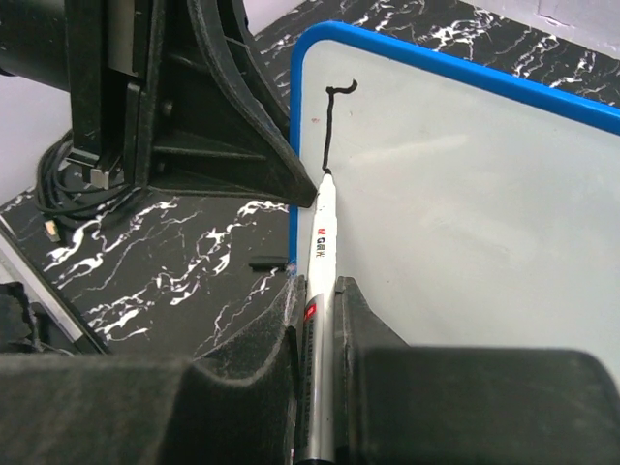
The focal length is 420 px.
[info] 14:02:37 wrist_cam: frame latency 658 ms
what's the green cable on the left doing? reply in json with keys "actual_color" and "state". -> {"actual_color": "black", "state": "coiled up on the surface"}
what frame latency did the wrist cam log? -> 658 ms
Please compute the straight-line distance between the white marker near (321, 252) and the surface at (591, 263). (in millimeters) Roughly is fine. -> 100 mm.
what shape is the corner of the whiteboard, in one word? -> rounded
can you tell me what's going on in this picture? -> a black gripper is holding a white marker against a whiteboard with a blue edge, and there's a short black line drawn on it. the board sits on a dark surface with white marble-like veins. a coiled black cable lies off to the left.
